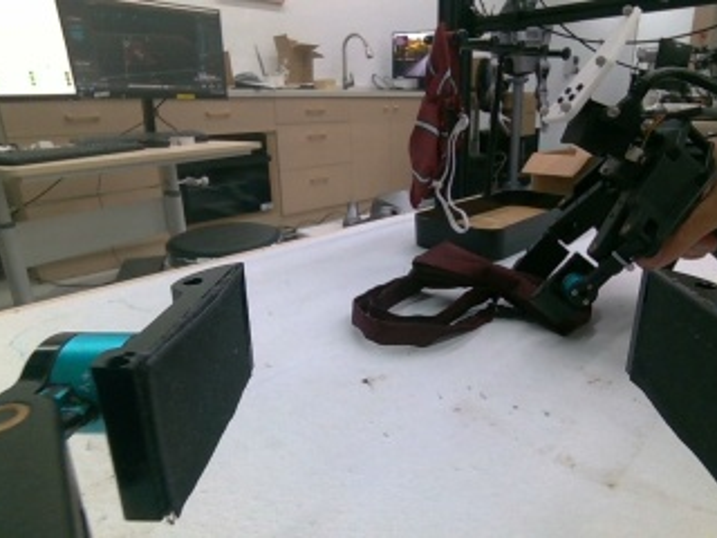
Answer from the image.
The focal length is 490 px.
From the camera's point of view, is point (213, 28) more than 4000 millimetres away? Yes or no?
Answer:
no
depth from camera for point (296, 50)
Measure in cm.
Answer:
approx. 306.2 centimetres
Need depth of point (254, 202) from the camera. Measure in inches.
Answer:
approx. 117.0 inches
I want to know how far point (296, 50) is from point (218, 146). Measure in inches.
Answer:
approx. 66.7 inches
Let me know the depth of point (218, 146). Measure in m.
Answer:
approx. 1.664 metres
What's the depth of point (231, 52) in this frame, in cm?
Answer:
approx. 288.1 centimetres
